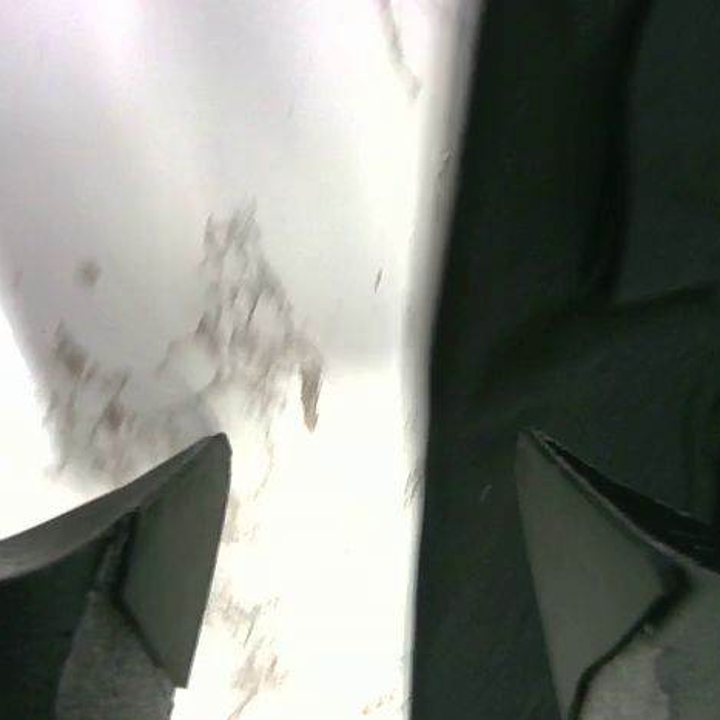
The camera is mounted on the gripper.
fingertip-to-black fabric seen at <651, 299> lateral offset (cm; positive means right) = +8
gripper advance to level with the black fabric seen at <651, 299> (cm) = 5
